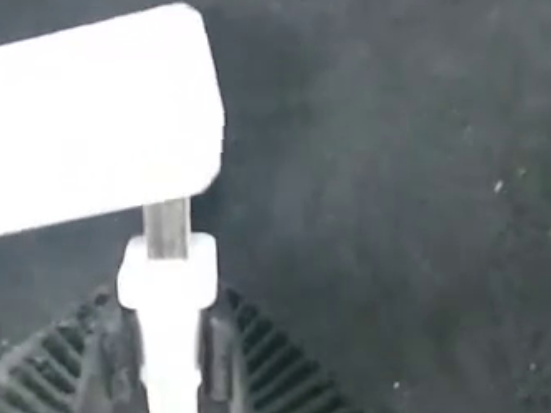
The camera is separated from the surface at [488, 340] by 14.1 centimetres.
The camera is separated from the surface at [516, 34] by 12.0 centimetres.
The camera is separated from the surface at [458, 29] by 11.9 centimetres.
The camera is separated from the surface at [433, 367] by 14.3 centimetres.
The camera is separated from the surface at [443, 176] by 12.8 centimetres.
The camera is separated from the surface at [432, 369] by 14.3 centimetres.
